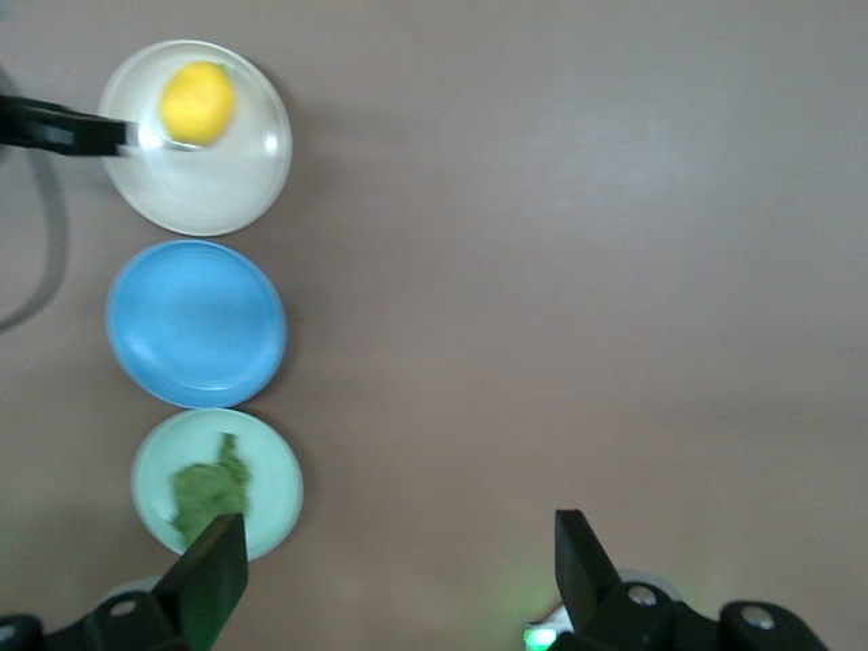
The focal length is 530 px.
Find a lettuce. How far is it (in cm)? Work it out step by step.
Position in the image: (208, 492)
Opposite edges: (173, 507), (246, 467)
Apparent span = √((246 - 173)² + (507 - 467)²) = 83 px
Actual span ≈ 9.9 cm
Depth = focal length · actual span / apparent span = 530 · 9.9 / 83 = 63.2 cm
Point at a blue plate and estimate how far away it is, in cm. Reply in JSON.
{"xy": [197, 323], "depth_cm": 60.8}
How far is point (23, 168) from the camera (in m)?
0.580
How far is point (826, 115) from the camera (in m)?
0.576
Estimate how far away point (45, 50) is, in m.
0.555
